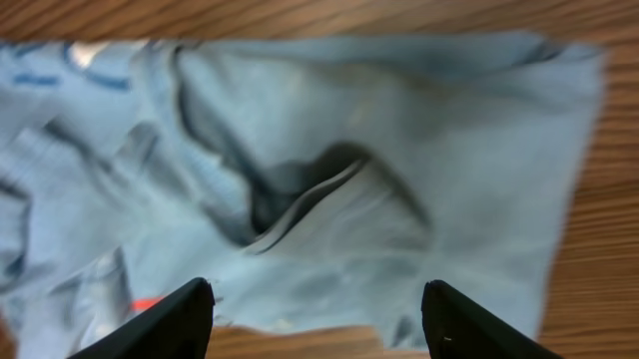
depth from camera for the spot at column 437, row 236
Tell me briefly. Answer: About 0.165 m from the camera.
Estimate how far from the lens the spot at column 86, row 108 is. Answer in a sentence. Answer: Its depth is about 0.188 m.
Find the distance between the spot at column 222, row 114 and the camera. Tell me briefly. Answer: About 0.154 m.
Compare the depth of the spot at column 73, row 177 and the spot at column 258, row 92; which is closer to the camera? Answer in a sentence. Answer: It looks like the spot at column 258, row 92 is nearer.
